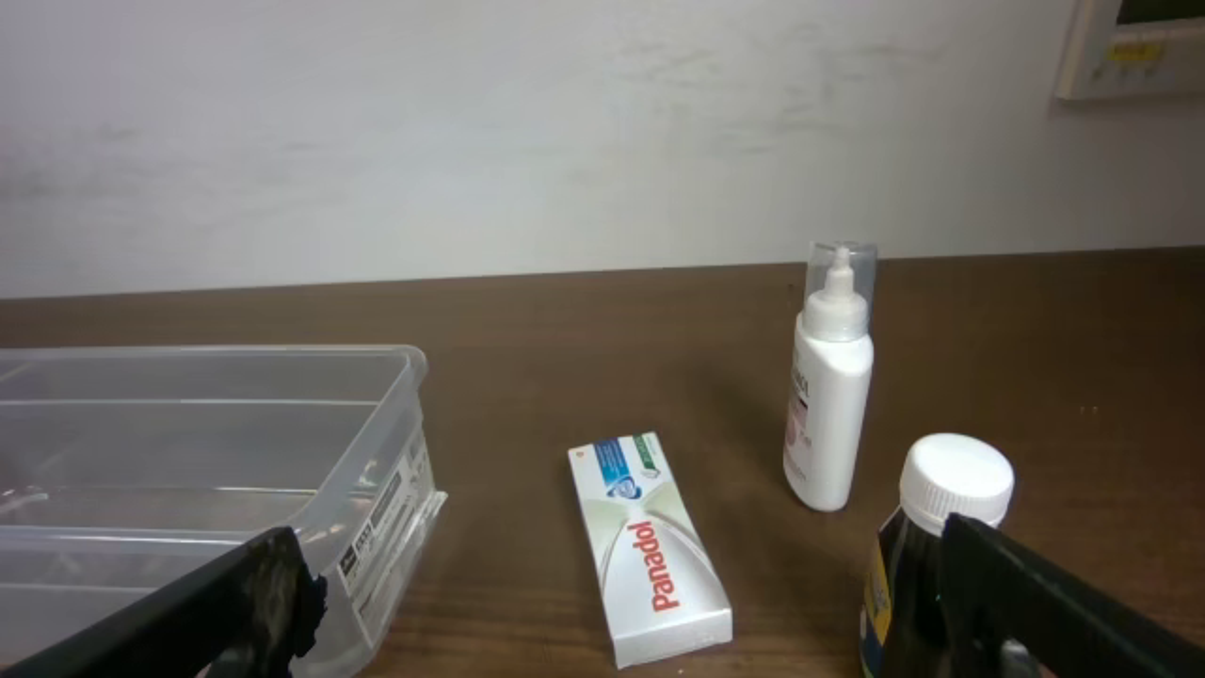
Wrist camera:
Question: Which way does the container at (177,449) need to move, left or right, to be horizontally centred in the photo?
Answer: right

Question: Given a maximum jaw aperture of 74 millimeters, is the white bottle too wide to be grasped between the jaws? Yes or no?
Answer: no

Question: In the frame, is the white bottle to the right or to the left of the container at (177,449)?
Answer: right

